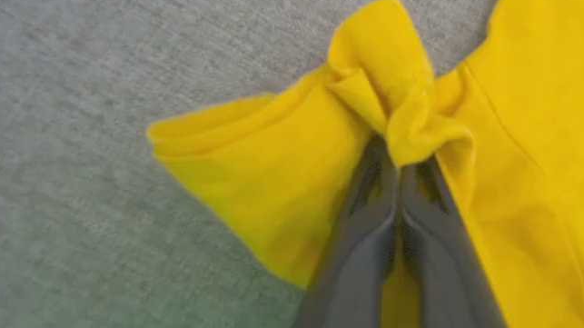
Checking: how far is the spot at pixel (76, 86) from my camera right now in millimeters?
About 101 mm.
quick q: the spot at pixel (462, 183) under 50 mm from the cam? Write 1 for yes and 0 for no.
0
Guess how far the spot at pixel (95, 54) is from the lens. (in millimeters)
About 102 mm.
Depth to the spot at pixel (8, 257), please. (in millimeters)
About 97 mm.
